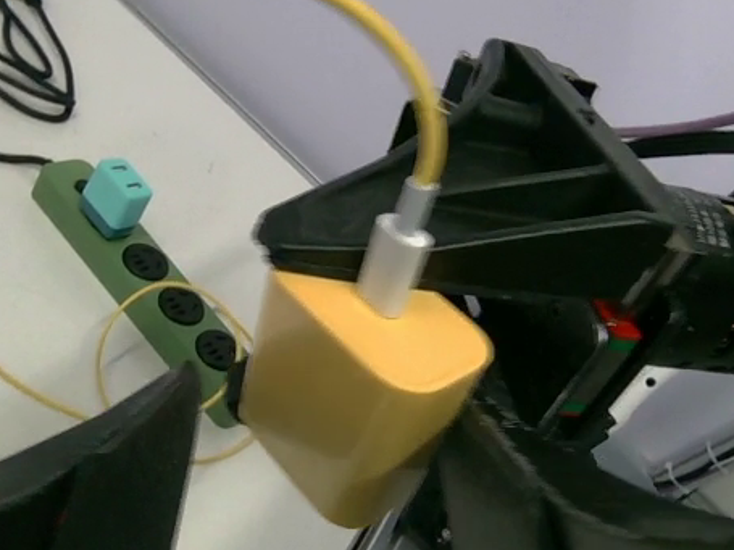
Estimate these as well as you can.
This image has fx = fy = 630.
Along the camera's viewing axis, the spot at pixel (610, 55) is 26.0 inches out.
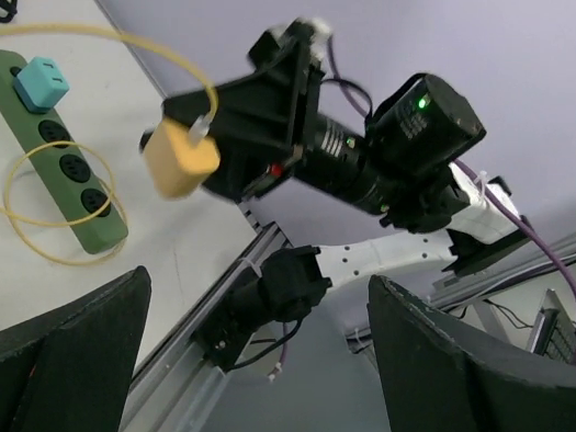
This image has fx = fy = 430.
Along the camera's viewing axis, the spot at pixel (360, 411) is 31.0 inches out.
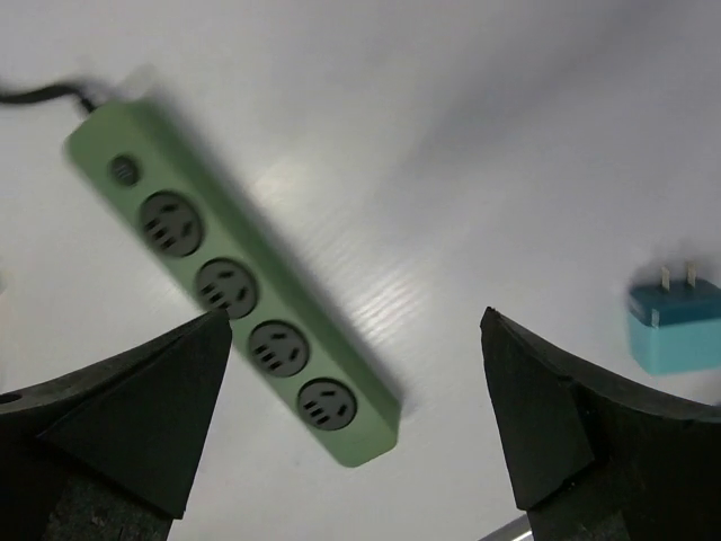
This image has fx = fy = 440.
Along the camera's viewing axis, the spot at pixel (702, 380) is 10.5 inches out.
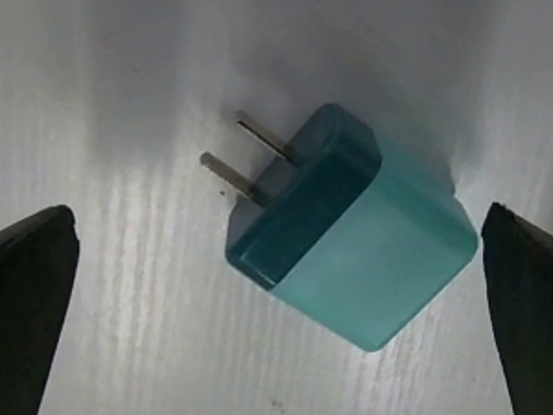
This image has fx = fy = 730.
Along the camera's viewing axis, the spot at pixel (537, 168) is 7.1 inches out.
